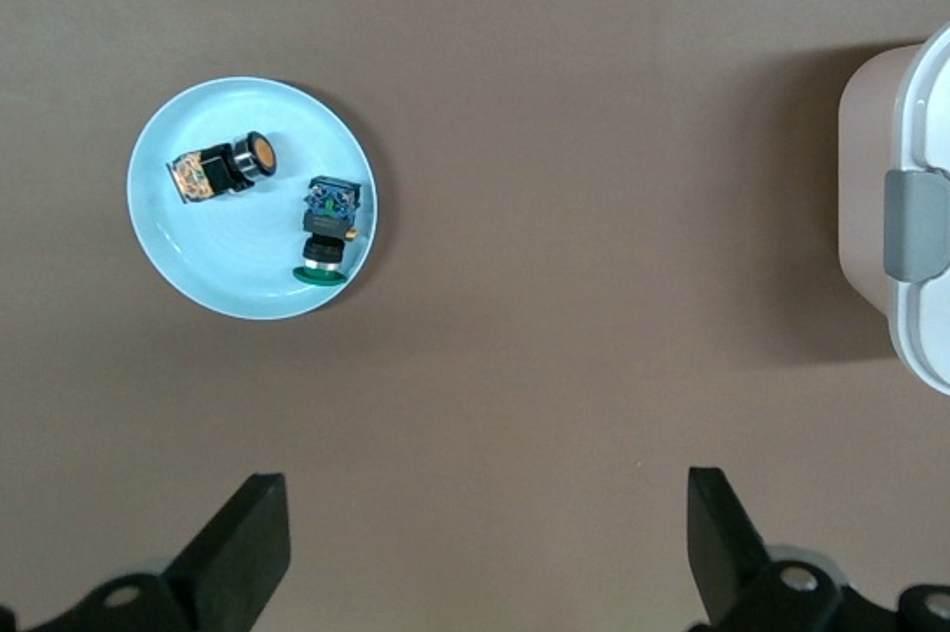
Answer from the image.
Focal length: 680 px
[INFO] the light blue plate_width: 0.185 m.
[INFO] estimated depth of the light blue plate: 0.529 m.
